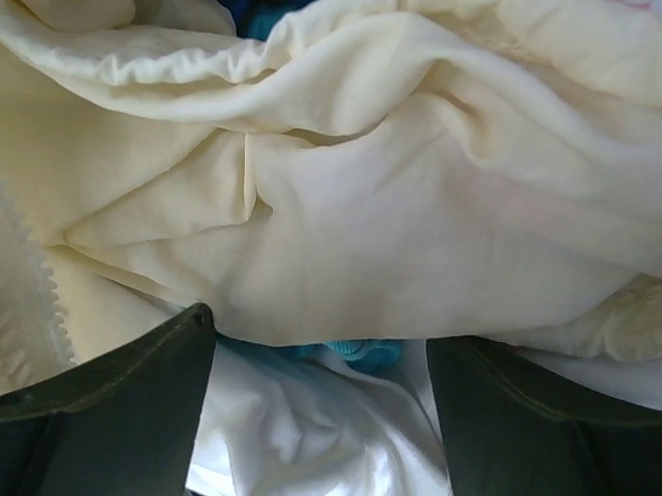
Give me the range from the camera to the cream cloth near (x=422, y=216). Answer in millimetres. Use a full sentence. From the viewpoint of this photo, the cream cloth near (x=422, y=216) is 94 mm away.
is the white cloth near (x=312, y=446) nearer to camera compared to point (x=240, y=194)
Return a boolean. False
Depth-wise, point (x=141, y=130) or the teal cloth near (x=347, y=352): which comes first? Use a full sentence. From the camera's viewpoint, the closer of point (x=141, y=130) and the teal cloth near (x=347, y=352) is point (x=141, y=130).
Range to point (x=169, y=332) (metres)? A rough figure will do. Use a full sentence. From the viewpoint of this photo, point (x=169, y=332) is 0.12 m away.
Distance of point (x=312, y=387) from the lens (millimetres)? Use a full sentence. Point (x=312, y=387) lies at roughly 149 mm from the camera.
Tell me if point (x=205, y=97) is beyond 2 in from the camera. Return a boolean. True
